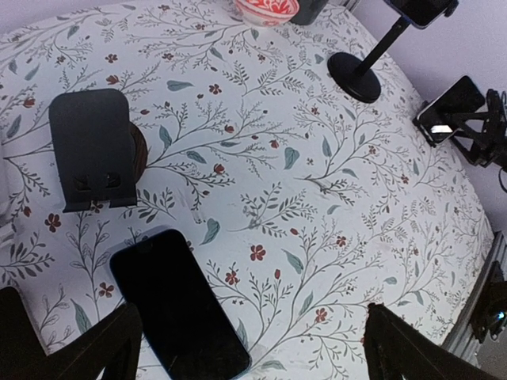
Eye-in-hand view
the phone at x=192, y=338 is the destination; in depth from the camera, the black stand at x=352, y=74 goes closer
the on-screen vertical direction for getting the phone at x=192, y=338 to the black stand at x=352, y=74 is up
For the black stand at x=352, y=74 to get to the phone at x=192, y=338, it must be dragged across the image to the left.
